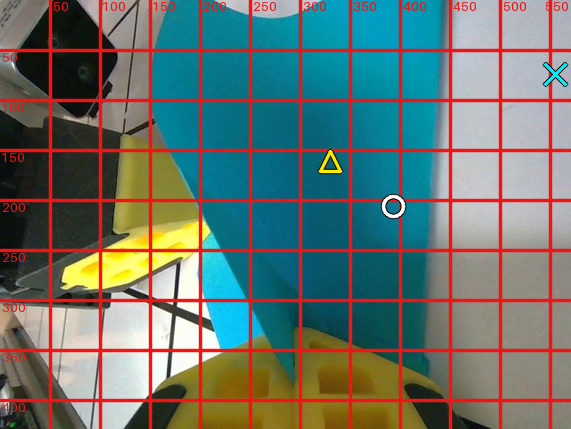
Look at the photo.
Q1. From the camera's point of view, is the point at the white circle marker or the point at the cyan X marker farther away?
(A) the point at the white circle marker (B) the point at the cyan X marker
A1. A

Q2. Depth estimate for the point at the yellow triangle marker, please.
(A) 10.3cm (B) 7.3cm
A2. A

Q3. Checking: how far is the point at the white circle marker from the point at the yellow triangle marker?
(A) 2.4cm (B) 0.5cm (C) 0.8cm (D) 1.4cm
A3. A

